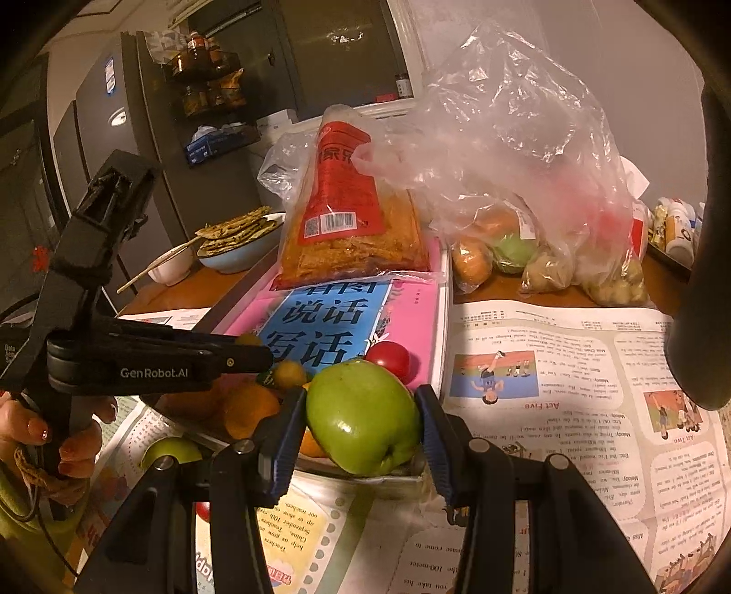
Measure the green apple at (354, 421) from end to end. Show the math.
True size ~ 3.9 cm
Opposite edges: (319, 444), (406, 388)
Apparent size = sqrt((406 - 319)**2 + (444 - 388)**2) = 103 px
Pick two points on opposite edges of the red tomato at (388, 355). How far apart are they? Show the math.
True size ~ 2.8 cm
Opposite edges: (372, 346), (410, 368)
Apparent size = sqrt((410 - 372)**2 + (368 - 346)**2) = 44 px
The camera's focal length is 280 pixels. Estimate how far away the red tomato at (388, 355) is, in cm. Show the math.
Depth = focal length * true size / apparent size = 280 * 2.8 / 44 = 17.8 cm
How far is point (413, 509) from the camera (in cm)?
12.1
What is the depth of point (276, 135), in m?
1.11
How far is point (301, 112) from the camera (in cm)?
107.8
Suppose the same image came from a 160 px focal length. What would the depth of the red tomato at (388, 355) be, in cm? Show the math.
Depth = focal length * true size / apparent size = 160 * 2.8 / 44 = 10.2 cm
